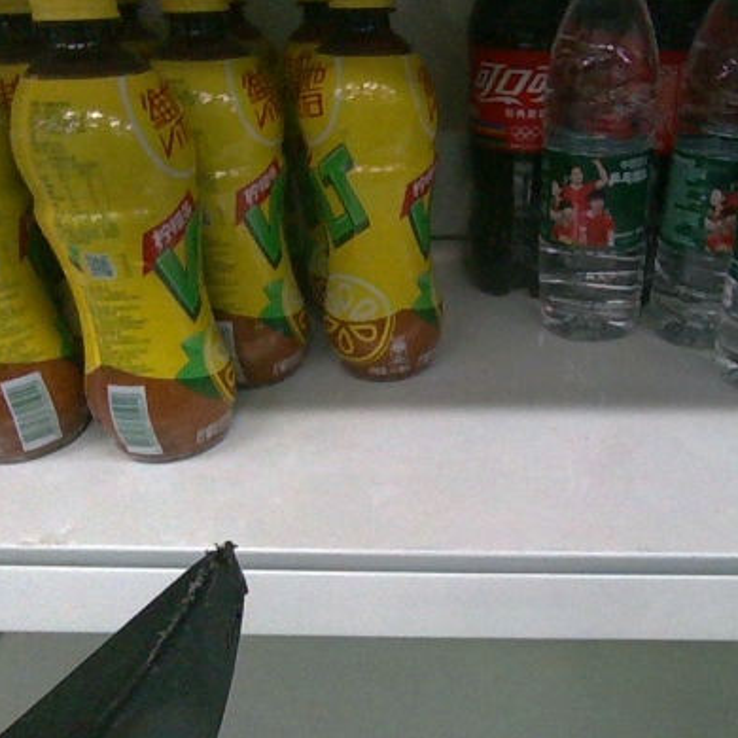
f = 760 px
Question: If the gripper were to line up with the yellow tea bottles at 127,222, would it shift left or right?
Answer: Left

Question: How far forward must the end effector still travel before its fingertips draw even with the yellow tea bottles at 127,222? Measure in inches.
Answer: 8.7in

